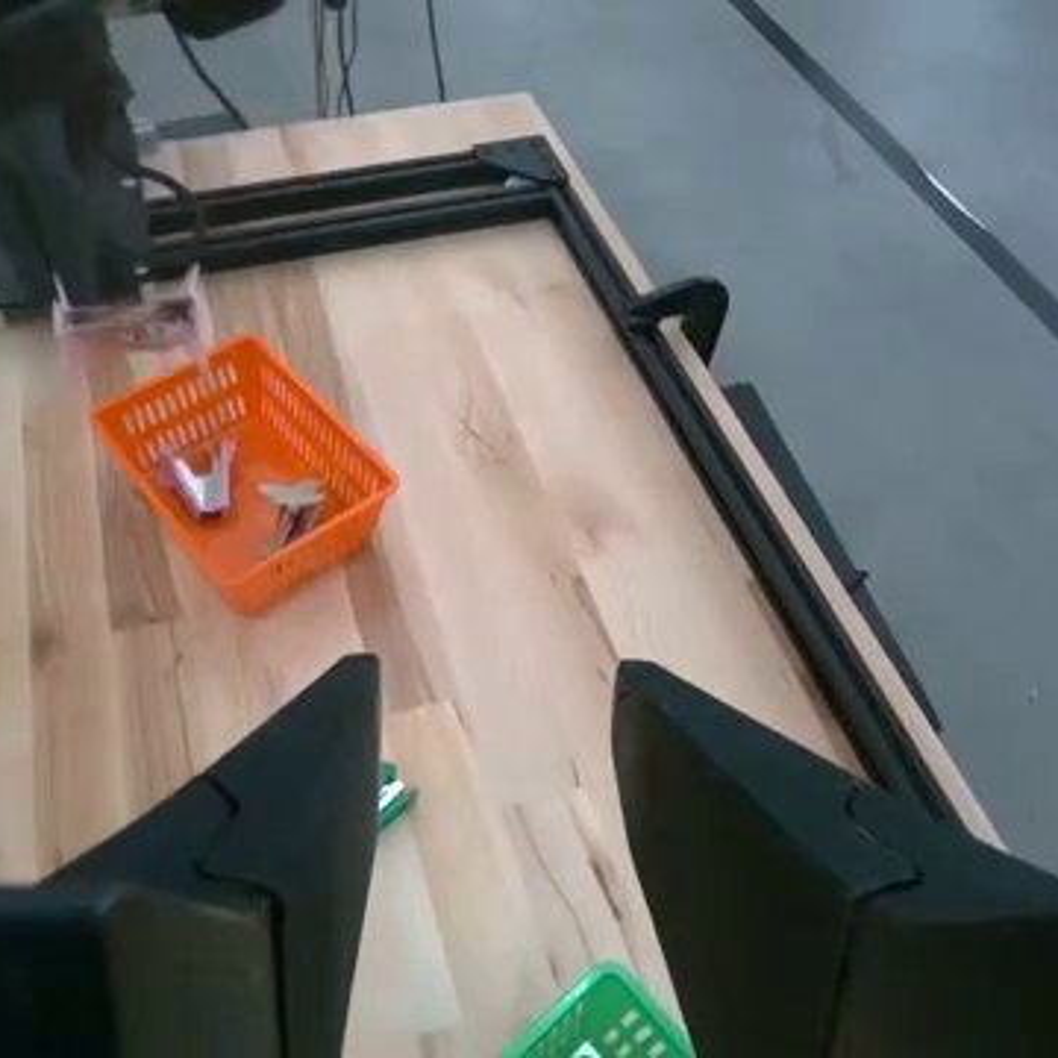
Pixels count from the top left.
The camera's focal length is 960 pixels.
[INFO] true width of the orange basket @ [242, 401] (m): 0.12
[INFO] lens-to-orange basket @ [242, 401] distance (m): 0.60
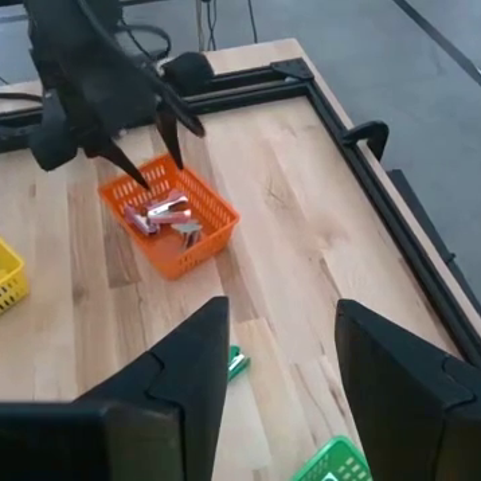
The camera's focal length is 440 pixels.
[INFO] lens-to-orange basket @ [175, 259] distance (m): 0.49
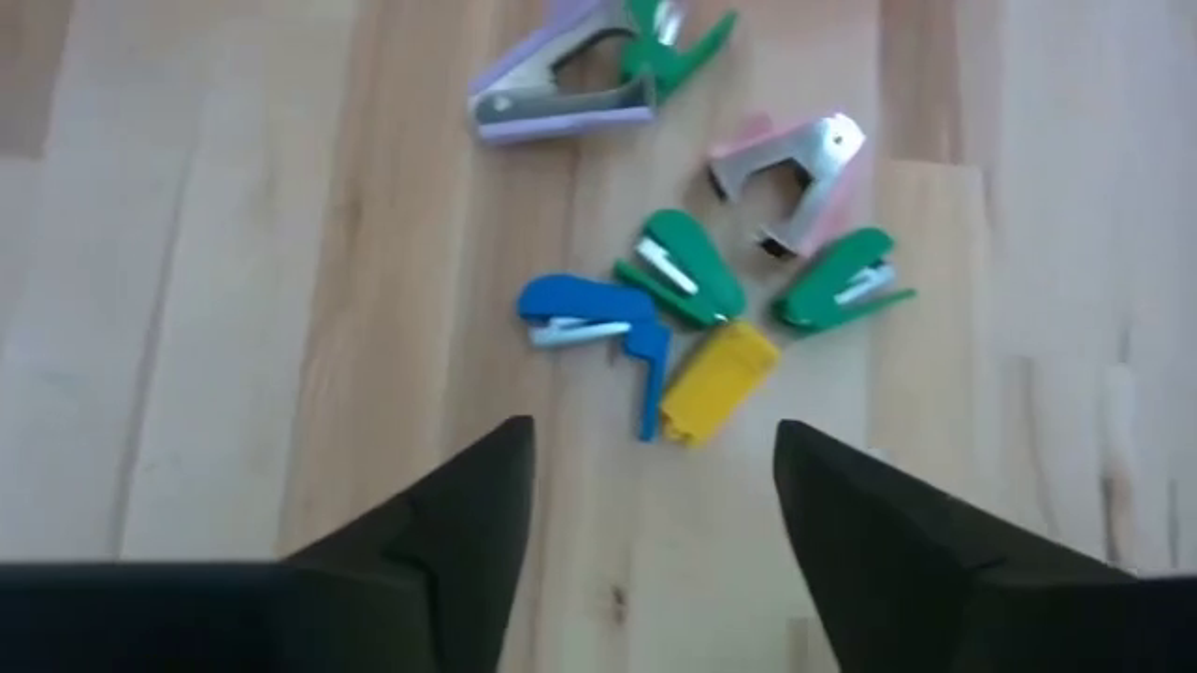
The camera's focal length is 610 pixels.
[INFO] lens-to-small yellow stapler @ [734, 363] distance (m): 0.17
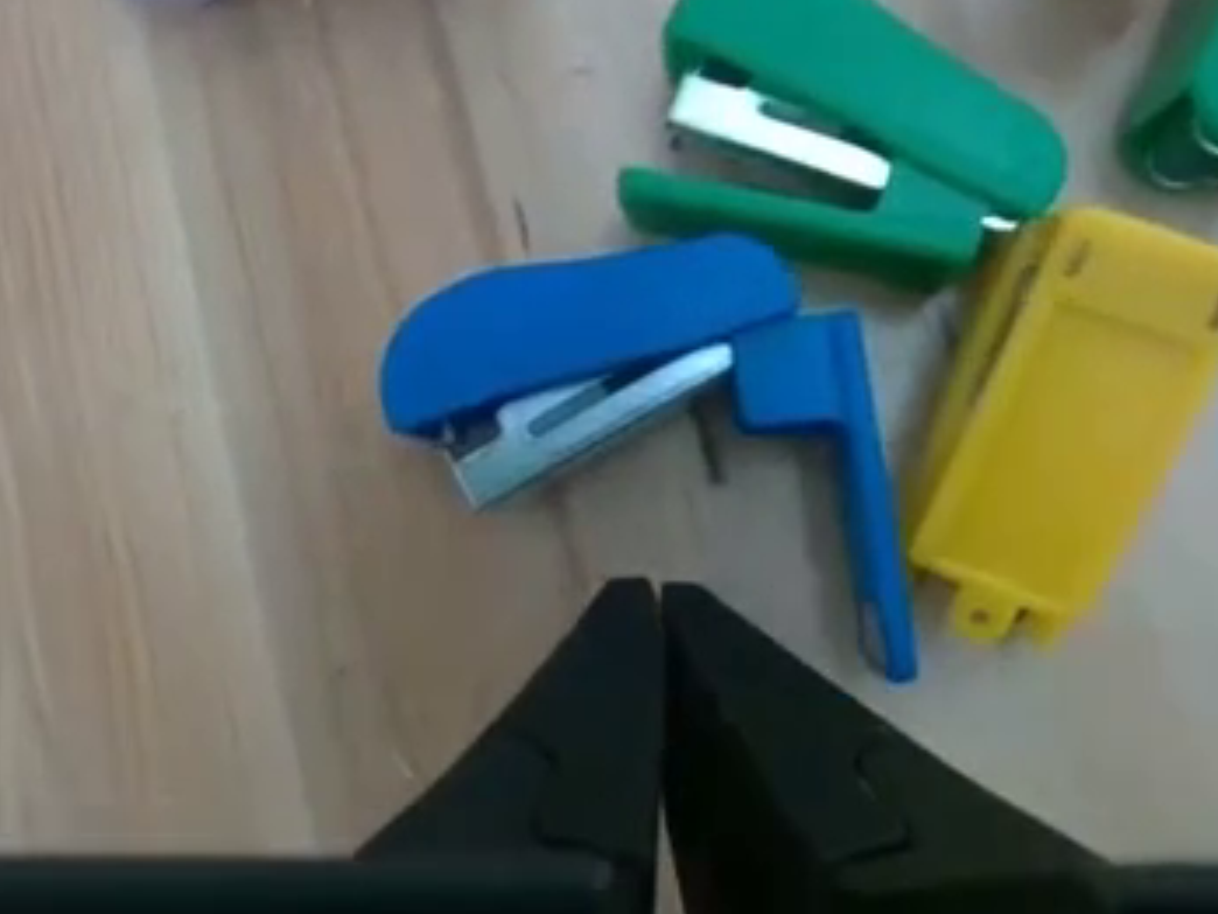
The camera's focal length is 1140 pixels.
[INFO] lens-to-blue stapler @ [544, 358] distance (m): 0.10
